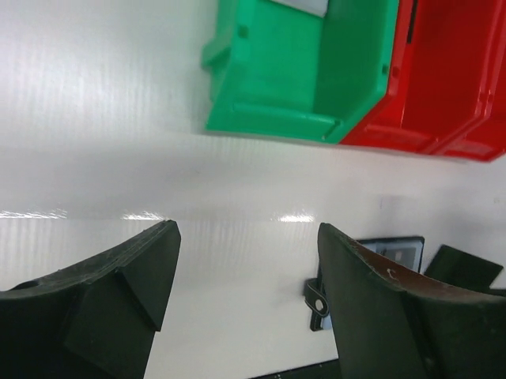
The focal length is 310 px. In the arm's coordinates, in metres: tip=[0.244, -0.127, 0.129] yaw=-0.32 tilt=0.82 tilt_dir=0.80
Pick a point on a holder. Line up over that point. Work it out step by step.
Holder: at (395, 248)
Spot straight below the gripper: (190, 188)
Error right in the picture ~ 0.242 m
Error up in the picture ~ -0.087 m
Picture right, in the arm's axes = (cos(yaw), sin(yaw)) = (cos(-0.32), sin(-0.32)) = (0.949, -0.315)
Picture up, in the arm's axes = (-sin(yaw), cos(yaw)) = (0.315, 0.949)
Move = error right * picture right + error up * picture up = 0.242 * (0.949, -0.315) + (-0.087) * (0.315, 0.949) = (0.202, -0.159) m
Goal = tip + move = (0.244, -0.127) + (0.202, -0.159) = (0.446, -0.286) m
Distance to move = sqrt(0.202**2 + (-0.159)**2) = 0.257 m
Lined up before moving (within 0.02 m)? 0.257 >= 0.02, so no
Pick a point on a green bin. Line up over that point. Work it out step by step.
Green bin: at (300, 71)
Spot straight below the gripper: (190, 188)
Error right in the picture ~ 0.104 m
Error up in the picture ~ 0.102 m
Picture right, in the arm's axes = (cos(yaw), sin(yaw)) = (cos(-0.32), sin(-0.32)) = (0.949, -0.315)
Picture up, in the arm's axes = (-sin(yaw), cos(yaw)) = (0.315, 0.949)
Move = error right * picture right + error up * picture up = 0.104 * (0.949, -0.315) + 0.102 * (0.315, 0.949) = (0.131, 0.064) m
Goal = tip + move = (0.244, -0.127) + (0.131, 0.064) = (0.375, -0.063) m
Distance to move = sqrt(0.131**2 + 0.064**2) = 0.146 m
Lined up before moving (within 0.02 m)? 0.146 >= 0.02, so no
